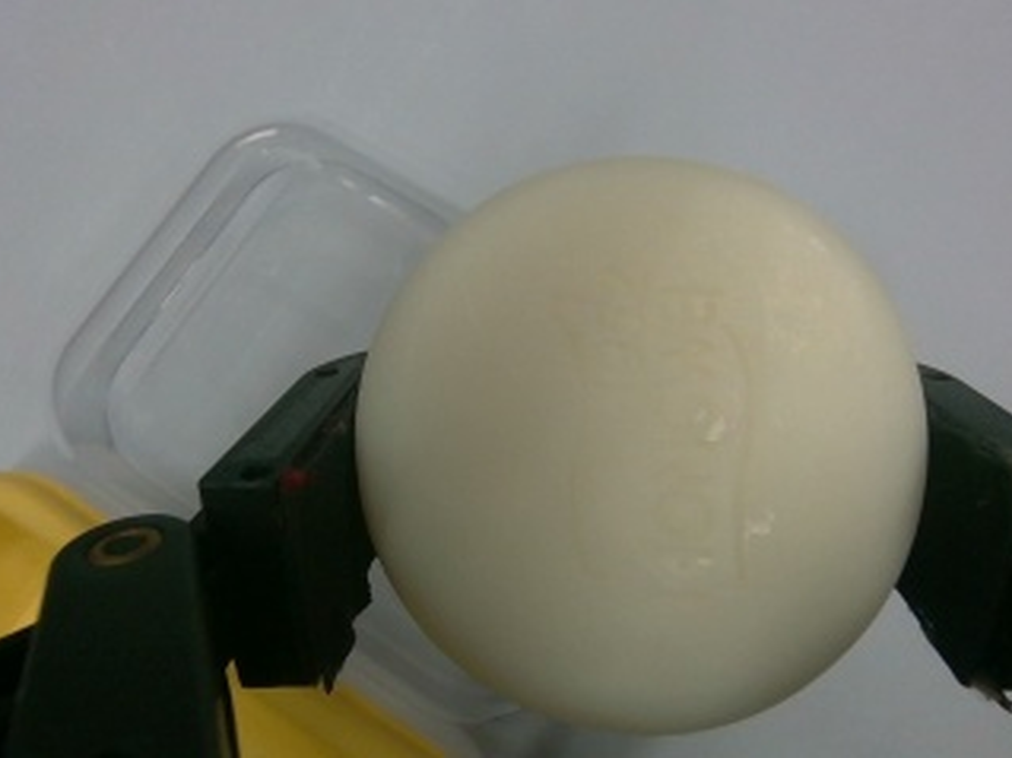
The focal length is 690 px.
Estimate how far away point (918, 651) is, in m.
0.151
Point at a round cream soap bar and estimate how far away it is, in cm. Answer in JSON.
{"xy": [645, 417], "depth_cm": 6.9}
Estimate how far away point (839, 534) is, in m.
0.070
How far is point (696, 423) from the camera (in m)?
0.069
